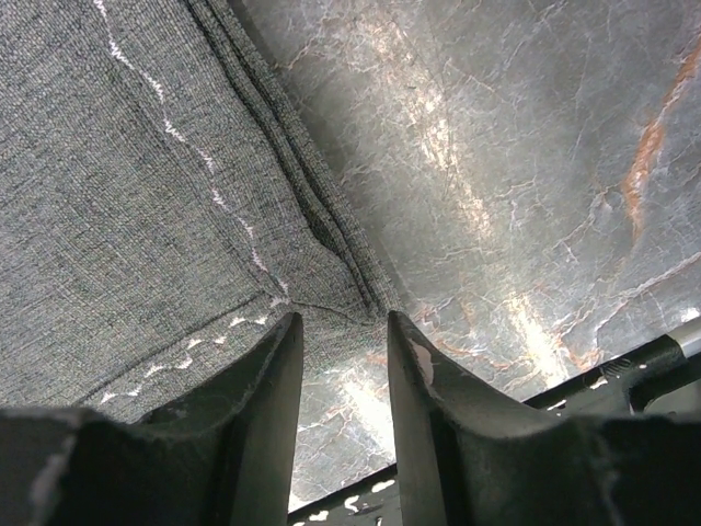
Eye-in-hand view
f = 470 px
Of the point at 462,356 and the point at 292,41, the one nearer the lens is the point at 292,41.
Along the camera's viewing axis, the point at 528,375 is 19.2 cm out.
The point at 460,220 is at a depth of 15.9 cm.
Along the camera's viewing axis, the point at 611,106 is 14.6 cm out.
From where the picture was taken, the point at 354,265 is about 15.8 cm away.
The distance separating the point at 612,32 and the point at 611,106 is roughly 2.1 cm.
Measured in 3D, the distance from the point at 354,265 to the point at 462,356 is 6.2 cm.
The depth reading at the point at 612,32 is 13.6 cm.
